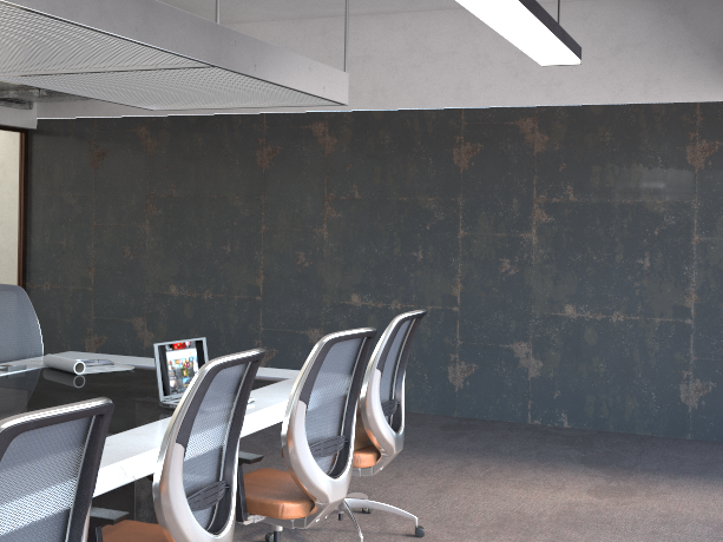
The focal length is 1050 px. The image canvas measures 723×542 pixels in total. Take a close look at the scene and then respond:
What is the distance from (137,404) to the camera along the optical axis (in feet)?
15.4

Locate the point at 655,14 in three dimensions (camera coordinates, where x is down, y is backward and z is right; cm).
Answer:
(-195, -807, 223)

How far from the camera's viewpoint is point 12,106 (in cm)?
968

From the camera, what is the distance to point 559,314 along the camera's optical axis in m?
8.40

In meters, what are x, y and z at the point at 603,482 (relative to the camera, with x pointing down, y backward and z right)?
(1.31, -6.66, 1.50)

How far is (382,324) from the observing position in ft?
29.3

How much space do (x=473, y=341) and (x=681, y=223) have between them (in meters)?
1.86

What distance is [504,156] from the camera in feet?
27.9

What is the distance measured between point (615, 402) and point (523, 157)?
2047 millimetres

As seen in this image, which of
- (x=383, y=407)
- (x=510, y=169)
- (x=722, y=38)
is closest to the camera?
(x=383, y=407)

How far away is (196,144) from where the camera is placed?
9.47 m

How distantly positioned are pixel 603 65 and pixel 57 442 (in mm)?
6591

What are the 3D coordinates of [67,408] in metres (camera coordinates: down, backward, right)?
(0.31, -2.34, -0.66)

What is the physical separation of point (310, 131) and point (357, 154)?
49cm

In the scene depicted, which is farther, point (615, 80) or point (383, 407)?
point (615, 80)

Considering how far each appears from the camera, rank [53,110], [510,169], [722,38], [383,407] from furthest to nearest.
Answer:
[53,110] → [510,169] → [722,38] → [383,407]

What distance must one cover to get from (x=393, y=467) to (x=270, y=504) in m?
2.74

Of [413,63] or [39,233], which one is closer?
[413,63]

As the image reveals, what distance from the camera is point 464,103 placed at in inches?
339

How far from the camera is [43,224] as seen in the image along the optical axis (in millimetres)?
10094

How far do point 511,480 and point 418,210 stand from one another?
284 centimetres

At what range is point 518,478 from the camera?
6.67 m

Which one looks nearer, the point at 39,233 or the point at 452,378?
the point at 452,378
